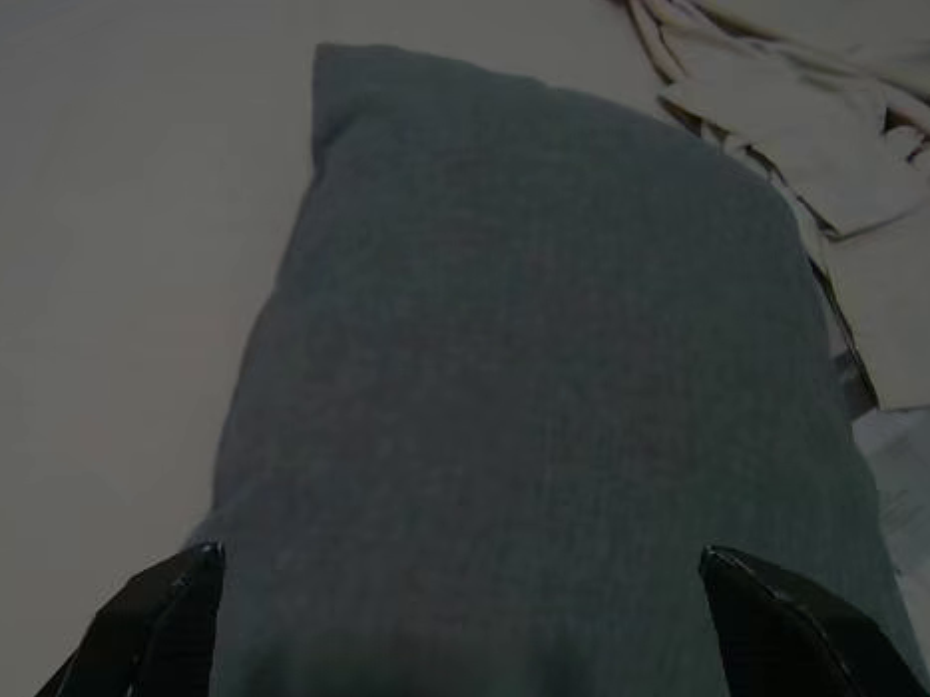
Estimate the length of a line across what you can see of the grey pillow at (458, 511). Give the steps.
True size ≈ 21.7 cm
Opposite edges: (211, 493), (882, 544)
Apparent size = √((882 − 211)² + (544 − 493)²) = 673 px
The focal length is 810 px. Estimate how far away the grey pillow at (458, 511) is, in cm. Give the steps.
Distance = focal length × true size / apparent size = 810 × 21.7 / 673 = 26.1 cm
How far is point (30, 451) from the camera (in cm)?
36.5
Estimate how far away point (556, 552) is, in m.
0.231
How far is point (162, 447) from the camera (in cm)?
36.8
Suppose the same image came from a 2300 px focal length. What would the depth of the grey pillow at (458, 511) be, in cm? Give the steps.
Distance = focal length × true size / apparent size = 2300 × 21.7 / 673 = 74.2 cm
